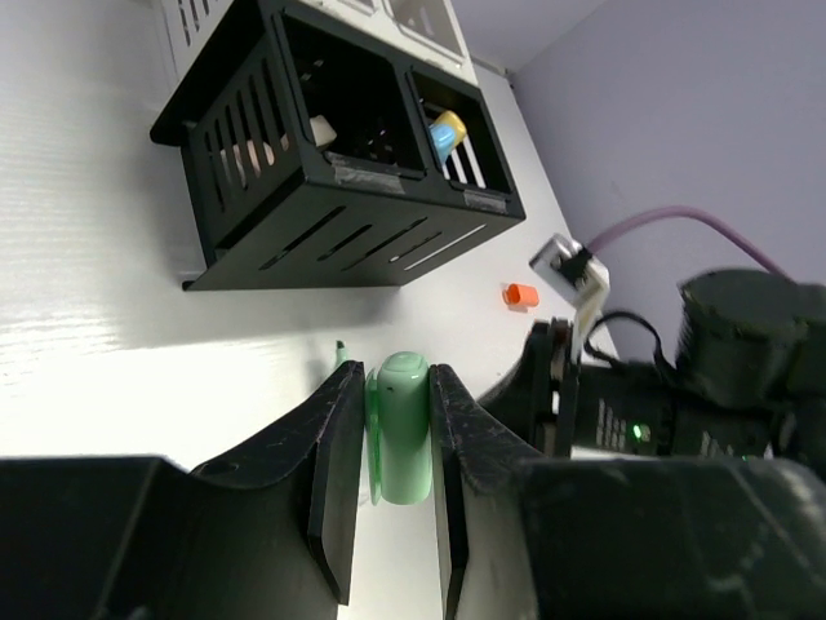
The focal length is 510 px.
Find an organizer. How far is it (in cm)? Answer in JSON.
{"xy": [302, 207], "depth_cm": 23.0}
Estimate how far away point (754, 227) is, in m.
0.644
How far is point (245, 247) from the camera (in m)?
0.255
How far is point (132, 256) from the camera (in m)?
0.275
